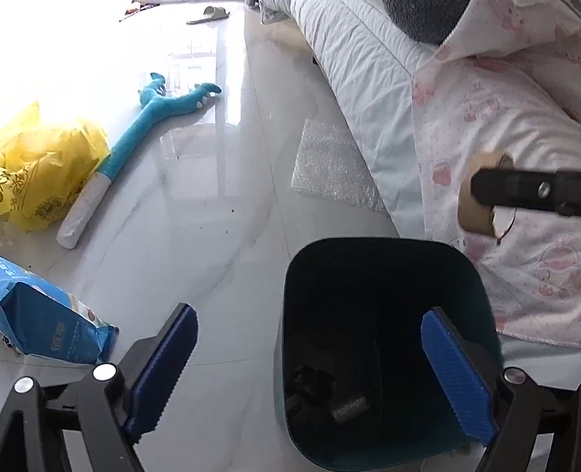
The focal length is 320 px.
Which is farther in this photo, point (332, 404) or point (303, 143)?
point (303, 143)

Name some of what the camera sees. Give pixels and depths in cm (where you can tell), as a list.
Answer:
- blue bag (18, 303)
- floor (228, 170): 72.7 cm

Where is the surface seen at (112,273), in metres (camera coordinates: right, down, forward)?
(-0.347, 0.075, 0.545)

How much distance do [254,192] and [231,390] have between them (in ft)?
1.385

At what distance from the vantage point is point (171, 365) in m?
0.091

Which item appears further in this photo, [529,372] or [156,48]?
[156,48]

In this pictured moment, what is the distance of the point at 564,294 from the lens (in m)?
0.199

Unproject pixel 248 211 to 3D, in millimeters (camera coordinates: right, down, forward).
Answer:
(-90, -53, 672)

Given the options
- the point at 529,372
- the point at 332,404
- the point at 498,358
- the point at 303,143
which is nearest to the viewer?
the point at 529,372

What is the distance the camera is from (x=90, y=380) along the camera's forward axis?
0.068m

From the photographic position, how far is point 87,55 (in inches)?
38.33

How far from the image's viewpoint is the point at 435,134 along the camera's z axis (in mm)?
354

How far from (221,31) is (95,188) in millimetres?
1049

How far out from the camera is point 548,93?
30.5 centimetres

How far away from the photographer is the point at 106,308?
50.4cm

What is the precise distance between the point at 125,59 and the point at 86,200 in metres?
0.788

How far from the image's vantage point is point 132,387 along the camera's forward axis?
0.232 ft

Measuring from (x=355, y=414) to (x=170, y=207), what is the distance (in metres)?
0.542
